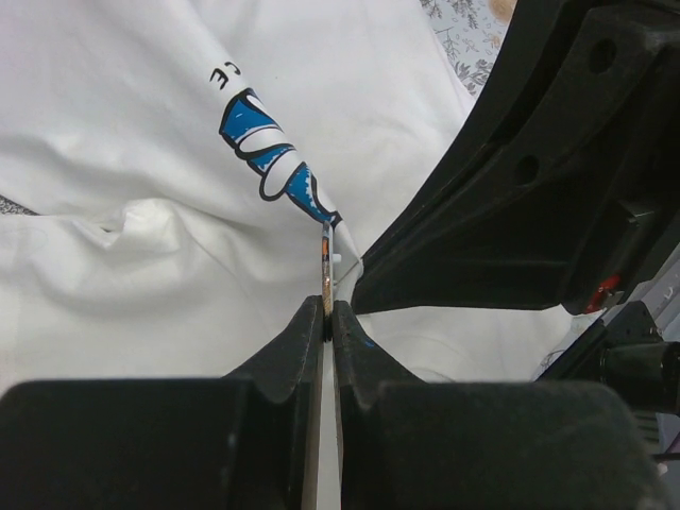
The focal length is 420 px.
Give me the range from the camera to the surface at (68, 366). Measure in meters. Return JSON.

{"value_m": 0.220}

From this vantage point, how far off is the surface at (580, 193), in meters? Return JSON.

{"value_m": 0.129}

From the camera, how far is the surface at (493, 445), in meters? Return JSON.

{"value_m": 0.031}

